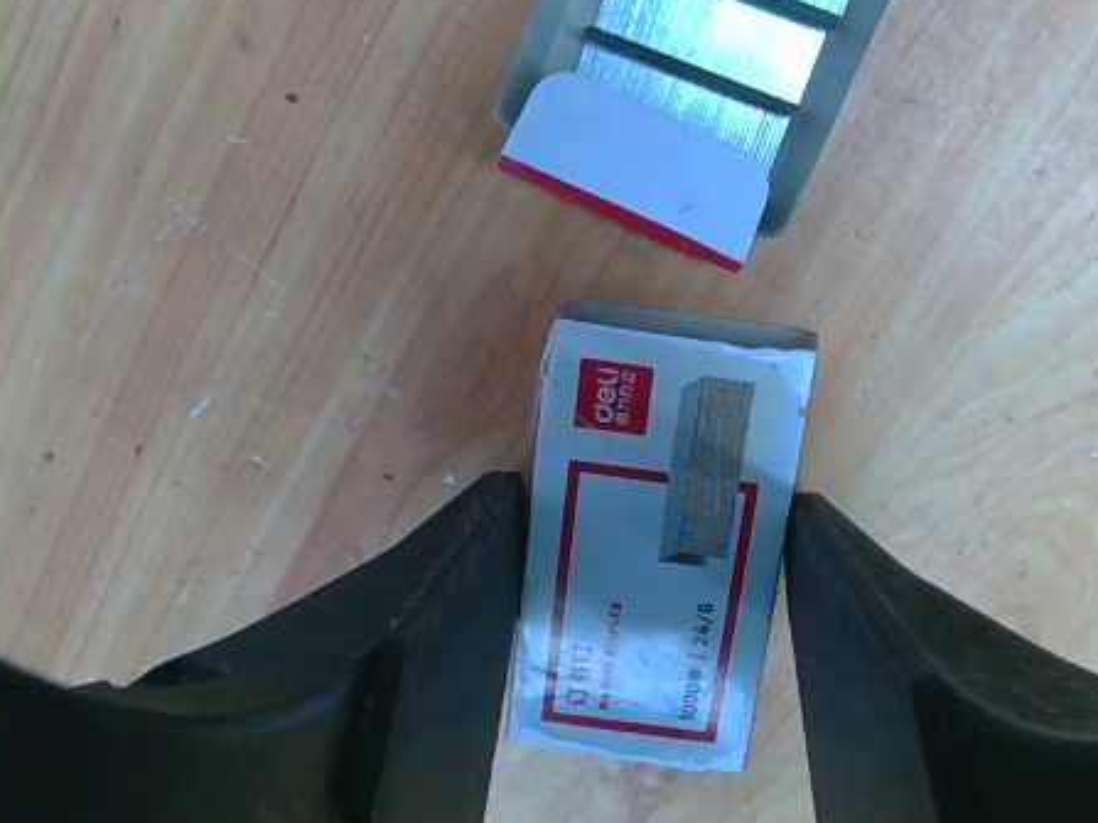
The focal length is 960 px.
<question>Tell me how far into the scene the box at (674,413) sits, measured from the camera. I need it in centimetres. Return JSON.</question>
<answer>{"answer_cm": 13.1}</answer>
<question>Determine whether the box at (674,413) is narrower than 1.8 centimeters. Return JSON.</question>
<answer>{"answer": false}</answer>
